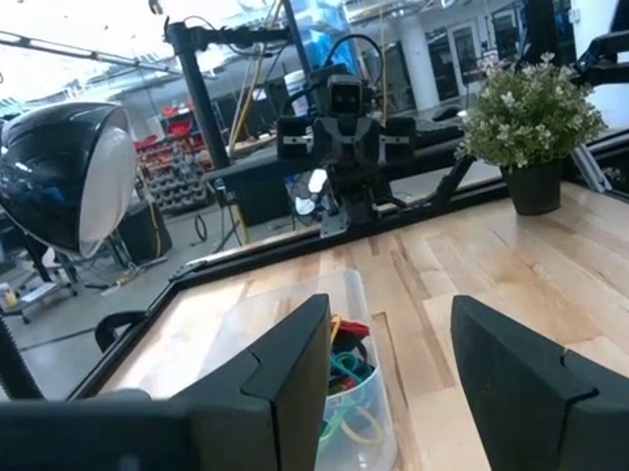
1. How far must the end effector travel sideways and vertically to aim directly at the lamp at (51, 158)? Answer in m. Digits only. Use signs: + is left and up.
[0.220, 0.008]
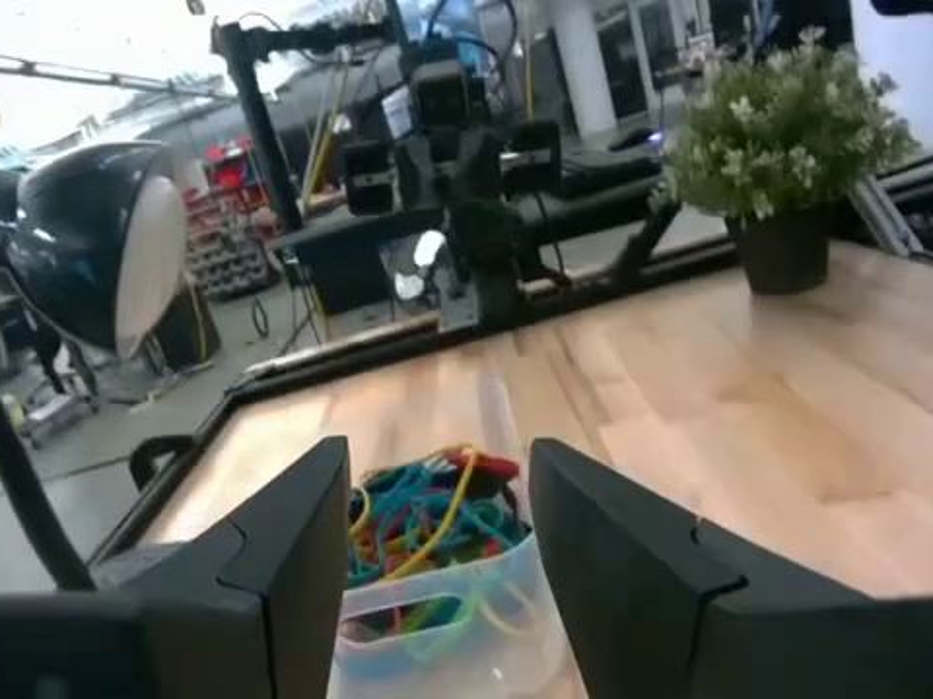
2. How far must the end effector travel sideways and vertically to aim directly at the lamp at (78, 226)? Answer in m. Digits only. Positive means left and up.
[0.166, 0.009]
